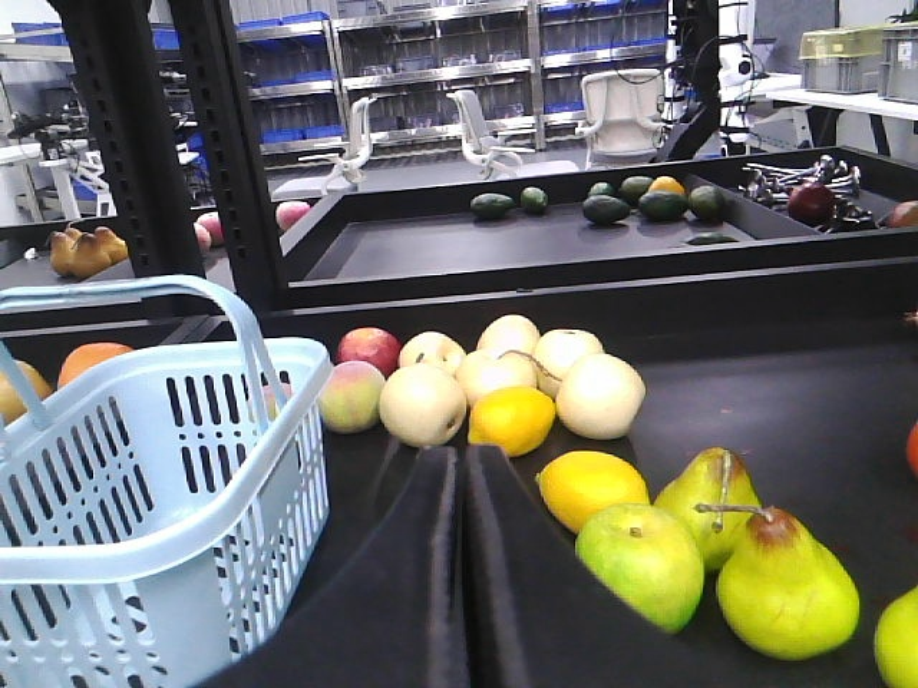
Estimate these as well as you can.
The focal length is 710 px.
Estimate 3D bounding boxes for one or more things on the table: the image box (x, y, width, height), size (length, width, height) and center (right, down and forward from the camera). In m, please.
- green pear: [716, 506, 143, 155]; [0.074, 0.036, 0.097]; [0.189, 0.152, 0.419] m

